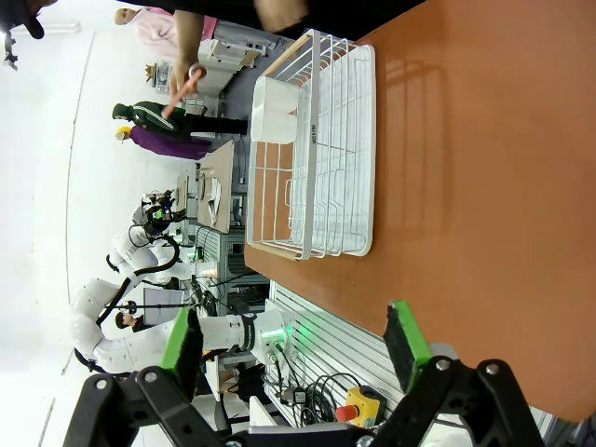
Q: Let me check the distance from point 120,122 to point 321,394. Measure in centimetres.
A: Around 360.7 cm.
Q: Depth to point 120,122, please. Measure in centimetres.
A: Around 330.7 cm.
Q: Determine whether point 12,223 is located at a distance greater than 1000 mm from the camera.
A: Yes.
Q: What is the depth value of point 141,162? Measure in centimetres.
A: Around 345.5 cm.
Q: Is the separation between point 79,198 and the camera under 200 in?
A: Yes.
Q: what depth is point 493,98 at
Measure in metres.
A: Around 0.376 m.
